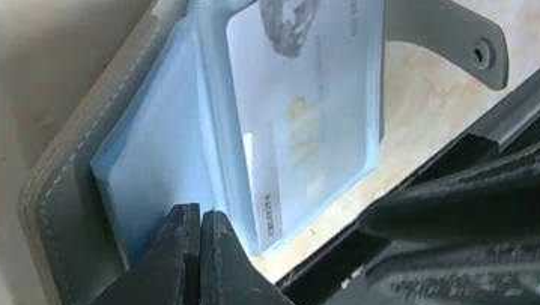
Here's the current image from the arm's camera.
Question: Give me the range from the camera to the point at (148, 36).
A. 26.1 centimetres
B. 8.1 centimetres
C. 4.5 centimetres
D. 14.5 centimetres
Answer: D

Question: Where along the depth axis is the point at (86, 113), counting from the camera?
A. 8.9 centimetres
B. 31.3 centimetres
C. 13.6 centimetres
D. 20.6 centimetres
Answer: C

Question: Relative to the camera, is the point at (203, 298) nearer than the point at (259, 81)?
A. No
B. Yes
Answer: B

